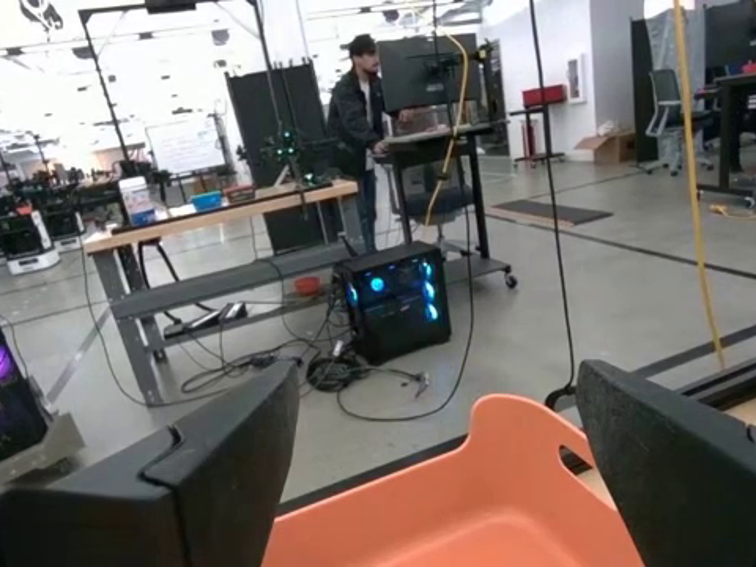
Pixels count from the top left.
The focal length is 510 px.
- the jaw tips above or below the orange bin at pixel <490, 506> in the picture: above
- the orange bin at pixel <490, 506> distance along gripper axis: 6.2 in
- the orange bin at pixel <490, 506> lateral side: right
